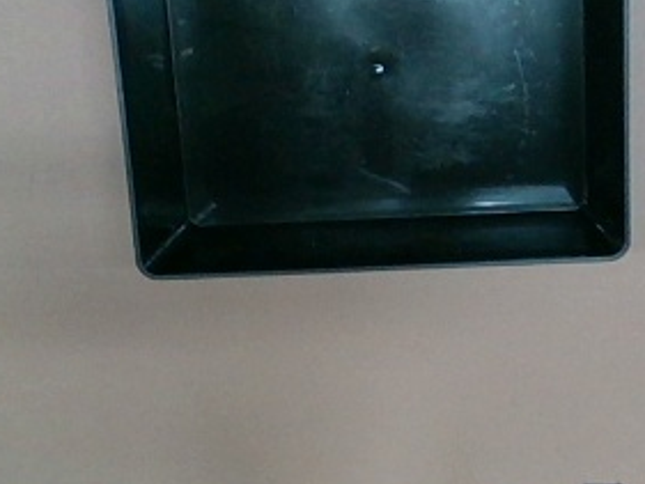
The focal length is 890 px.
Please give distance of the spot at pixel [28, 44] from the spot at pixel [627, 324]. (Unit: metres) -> 0.499m
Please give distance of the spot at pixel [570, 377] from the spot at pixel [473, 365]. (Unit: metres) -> 0.075m
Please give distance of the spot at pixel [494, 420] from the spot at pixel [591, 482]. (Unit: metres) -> 0.092m
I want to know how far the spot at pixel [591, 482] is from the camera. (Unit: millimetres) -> 705mm
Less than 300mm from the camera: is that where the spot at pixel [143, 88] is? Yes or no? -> No
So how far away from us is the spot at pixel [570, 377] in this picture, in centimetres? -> 68.5cm
